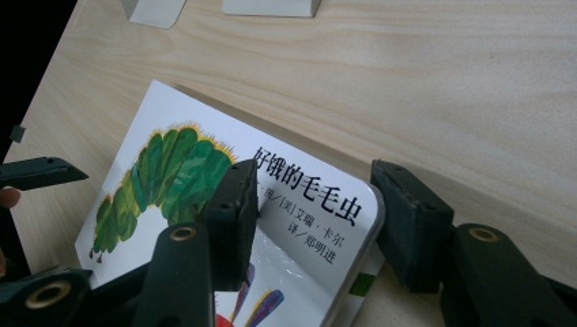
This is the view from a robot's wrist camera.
Which is further into the scene, the spot at (41,145) or the spot at (325,265)? Looks like the spot at (41,145).
Check whether the spot at (248,196) lies at a greater depth than the spot at (267,111). Reply YES or NO. NO
Quick one: the spot at (569,168) or the spot at (366,157), which is farther out from the camera? The spot at (366,157) is the farther one.
If I'm looking through this camera, how far away is the spot at (260,209)? Answer in centimeters. A rough figure will do. The spot at (260,209) sits about 10 cm away.
